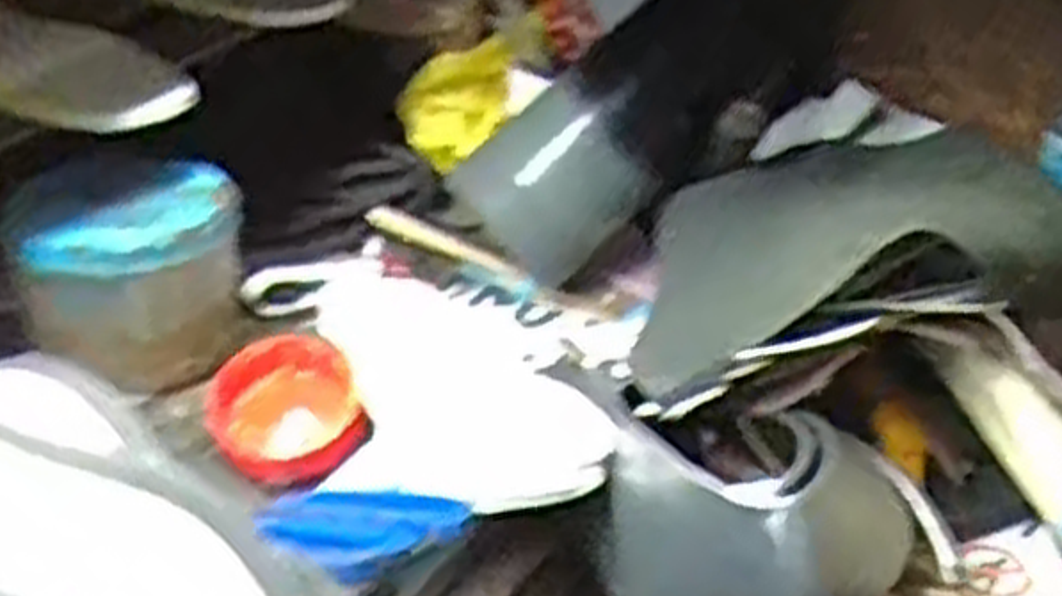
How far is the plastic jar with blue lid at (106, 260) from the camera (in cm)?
70.1
